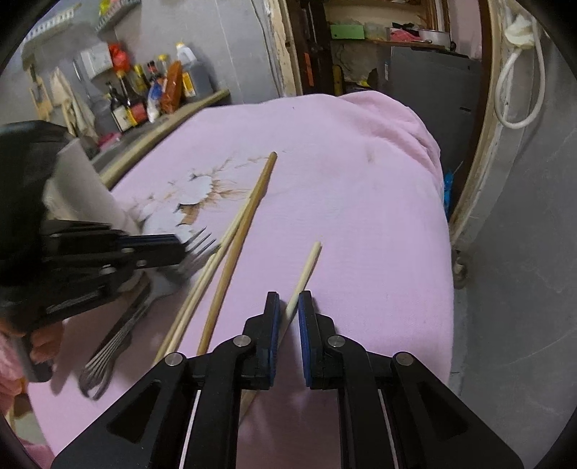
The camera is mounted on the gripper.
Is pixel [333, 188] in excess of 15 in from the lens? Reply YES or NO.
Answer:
NO.
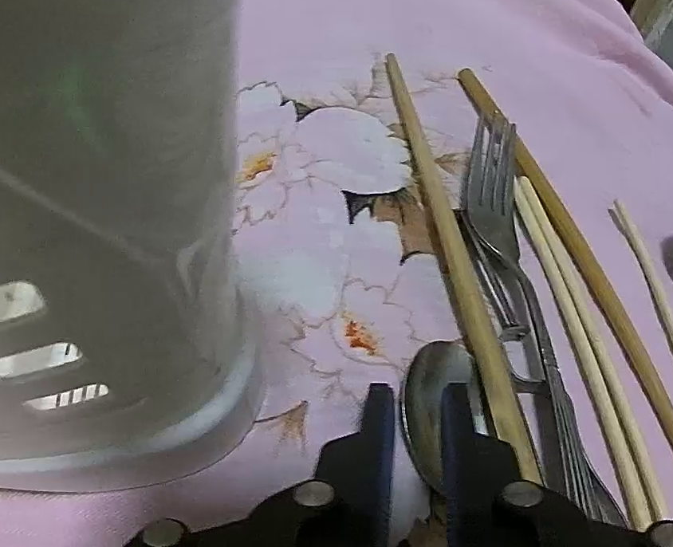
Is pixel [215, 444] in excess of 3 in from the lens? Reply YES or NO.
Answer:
YES.
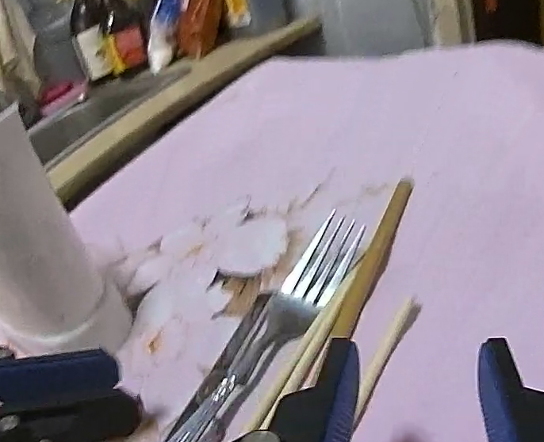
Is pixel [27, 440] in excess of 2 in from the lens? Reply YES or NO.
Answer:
YES.
